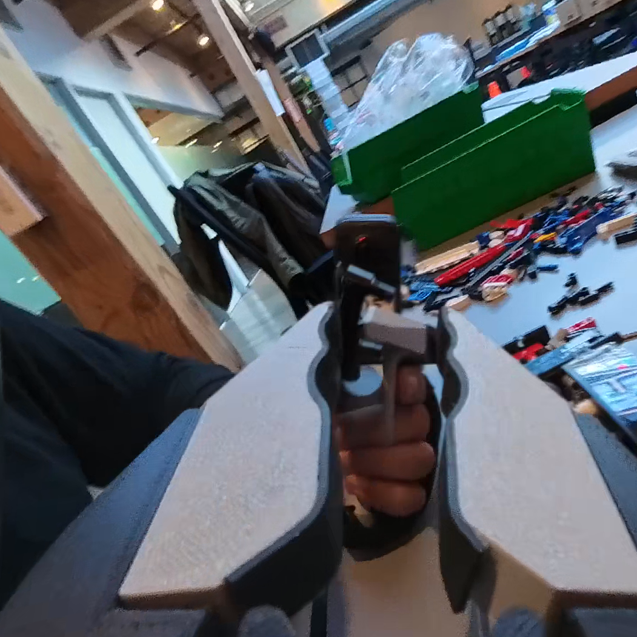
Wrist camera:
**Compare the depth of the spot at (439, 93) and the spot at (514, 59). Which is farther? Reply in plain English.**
Measured from the camera, the farther of the spot at (439, 93) and the spot at (514, 59) is the spot at (514, 59).

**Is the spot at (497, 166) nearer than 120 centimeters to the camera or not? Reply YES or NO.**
YES.

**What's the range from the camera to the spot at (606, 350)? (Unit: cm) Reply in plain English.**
The distance from the camera to the spot at (606, 350) is 19.7 centimeters.

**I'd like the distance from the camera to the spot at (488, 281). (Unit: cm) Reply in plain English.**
Along the camera's viewing axis, the spot at (488, 281) is 49.5 centimeters out.

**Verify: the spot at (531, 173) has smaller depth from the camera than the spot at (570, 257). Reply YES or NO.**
NO.

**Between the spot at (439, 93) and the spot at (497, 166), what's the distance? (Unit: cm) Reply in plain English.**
The distance of the spot at (439, 93) from the spot at (497, 166) is about 32.5 centimeters.

